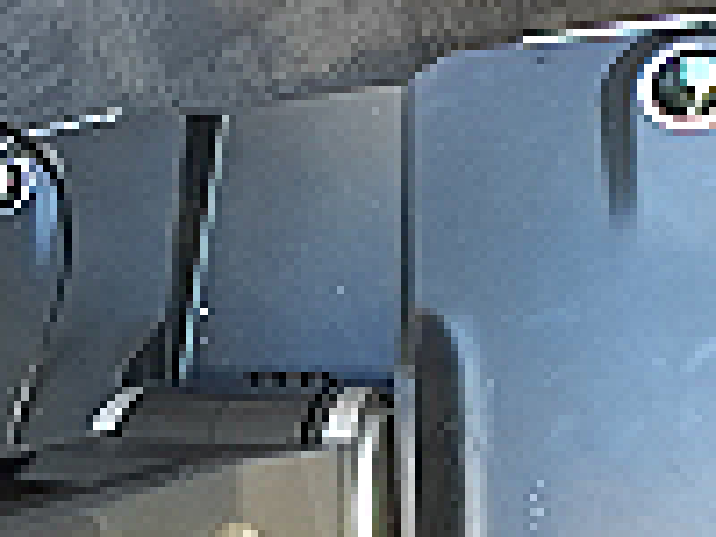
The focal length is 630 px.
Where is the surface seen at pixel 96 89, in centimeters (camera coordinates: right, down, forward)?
(-38.7, -26.5, 90.8)

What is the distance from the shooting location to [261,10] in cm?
84.9

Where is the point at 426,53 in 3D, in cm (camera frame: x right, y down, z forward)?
(8.1, -25.8, 77.1)

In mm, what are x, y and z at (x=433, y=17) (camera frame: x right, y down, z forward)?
(90, -304, 780)

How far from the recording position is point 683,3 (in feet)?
2.311

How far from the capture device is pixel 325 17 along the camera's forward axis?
82.0cm

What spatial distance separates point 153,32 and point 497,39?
0.485 metres

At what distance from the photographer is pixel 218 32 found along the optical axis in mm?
864

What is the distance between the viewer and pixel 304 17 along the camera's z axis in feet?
2.719

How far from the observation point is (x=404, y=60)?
2.556ft

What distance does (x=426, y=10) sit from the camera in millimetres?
784

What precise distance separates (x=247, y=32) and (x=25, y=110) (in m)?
0.383

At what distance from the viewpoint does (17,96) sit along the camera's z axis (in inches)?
37.42

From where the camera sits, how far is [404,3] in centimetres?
79.3

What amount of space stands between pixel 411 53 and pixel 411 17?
0.155 feet
